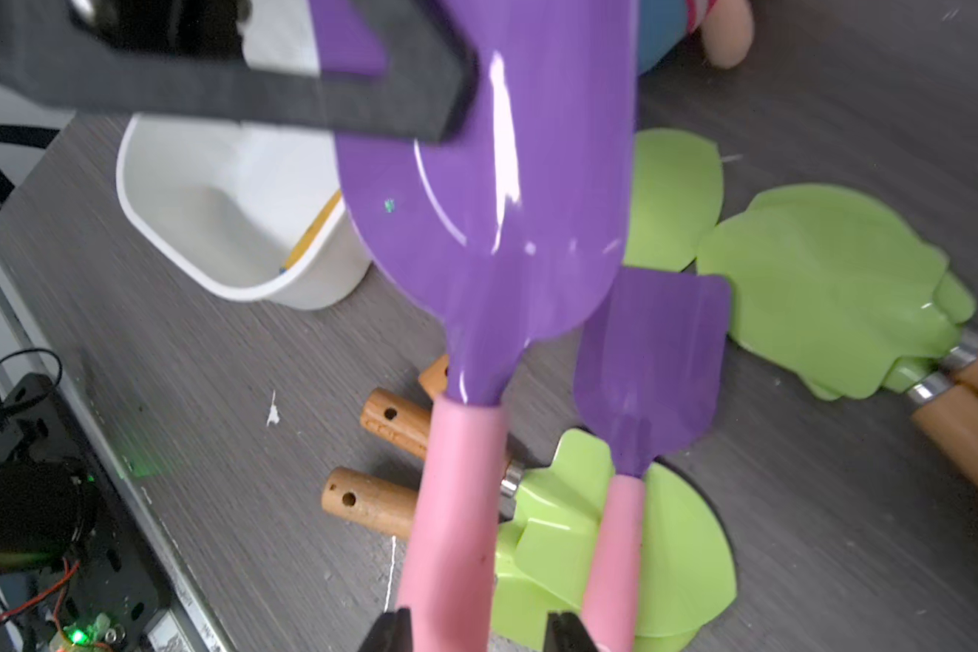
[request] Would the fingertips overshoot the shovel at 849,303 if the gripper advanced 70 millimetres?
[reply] no
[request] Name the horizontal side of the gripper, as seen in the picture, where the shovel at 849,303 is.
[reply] right
